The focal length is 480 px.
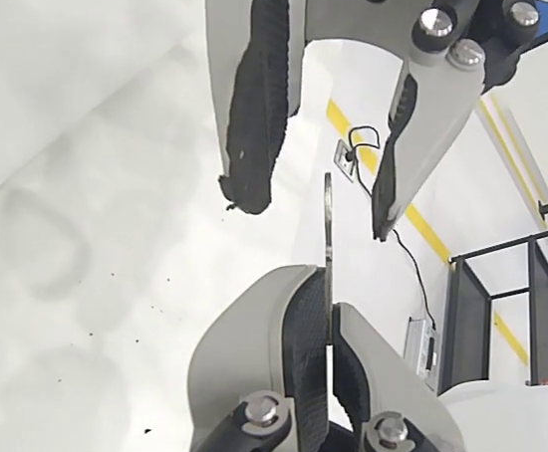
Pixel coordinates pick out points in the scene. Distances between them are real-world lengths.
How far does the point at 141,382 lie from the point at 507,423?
28.8cm

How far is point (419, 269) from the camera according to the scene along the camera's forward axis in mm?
2046

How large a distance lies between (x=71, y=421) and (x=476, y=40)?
210 mm

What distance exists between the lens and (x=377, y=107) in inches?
85.47

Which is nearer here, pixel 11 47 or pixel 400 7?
pixel 400 7

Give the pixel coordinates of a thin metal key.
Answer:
(328, 235)

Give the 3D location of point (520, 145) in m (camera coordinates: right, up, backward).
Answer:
(1.826, 0.612, -3.479)

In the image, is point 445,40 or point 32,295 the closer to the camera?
point 445,40

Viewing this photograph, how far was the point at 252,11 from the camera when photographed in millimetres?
124

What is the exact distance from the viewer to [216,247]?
0.30 metres

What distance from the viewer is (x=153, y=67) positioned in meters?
0.30

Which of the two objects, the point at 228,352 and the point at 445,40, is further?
the point at 445,40

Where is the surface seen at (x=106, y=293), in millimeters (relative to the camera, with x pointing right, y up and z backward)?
(-80, -32, -237)

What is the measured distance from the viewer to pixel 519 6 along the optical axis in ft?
0.43

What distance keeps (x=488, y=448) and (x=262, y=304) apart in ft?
1.09

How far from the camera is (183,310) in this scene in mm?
268

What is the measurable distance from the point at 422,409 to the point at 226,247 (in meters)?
0.23

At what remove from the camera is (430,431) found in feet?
0.27
